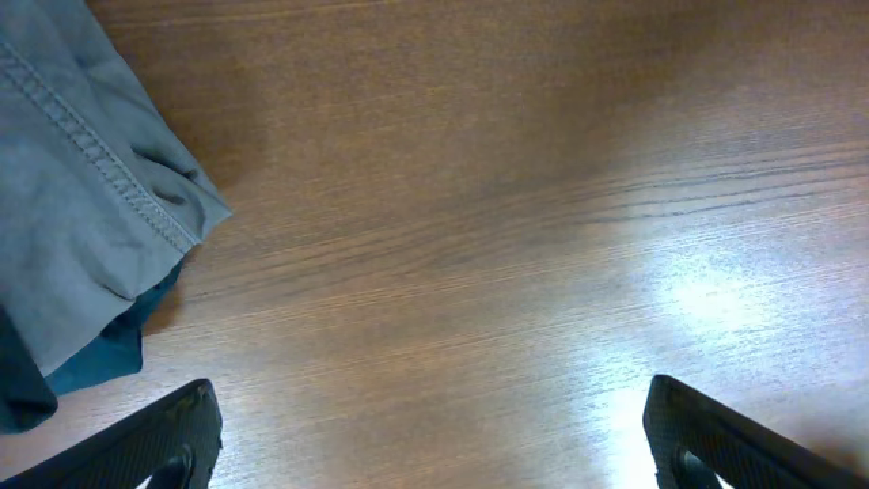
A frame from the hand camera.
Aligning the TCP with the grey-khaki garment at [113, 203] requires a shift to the left.
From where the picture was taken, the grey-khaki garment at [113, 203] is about 20.3 centimetres away.
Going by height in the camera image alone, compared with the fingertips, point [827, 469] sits lower.
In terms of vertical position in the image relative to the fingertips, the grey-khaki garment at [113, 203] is further up.
